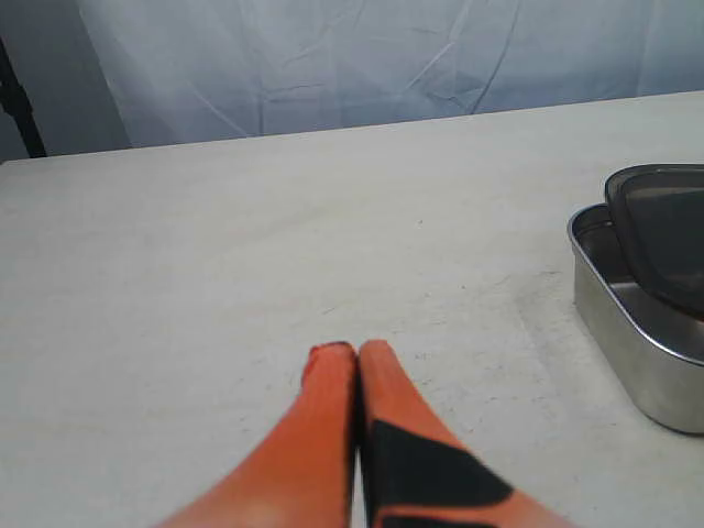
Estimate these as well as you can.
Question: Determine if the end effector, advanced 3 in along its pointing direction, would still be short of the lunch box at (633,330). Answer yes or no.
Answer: yes

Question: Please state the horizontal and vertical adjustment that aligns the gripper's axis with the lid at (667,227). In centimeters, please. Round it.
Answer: 18 cm right and 3 cm down

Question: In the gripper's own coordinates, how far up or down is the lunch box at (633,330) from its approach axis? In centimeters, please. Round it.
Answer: 7 cm down

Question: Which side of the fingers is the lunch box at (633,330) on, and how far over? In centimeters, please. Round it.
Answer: 14 cm right

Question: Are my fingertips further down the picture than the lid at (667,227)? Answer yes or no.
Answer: yes

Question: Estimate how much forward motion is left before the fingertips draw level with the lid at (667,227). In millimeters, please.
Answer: approx. 200 mm

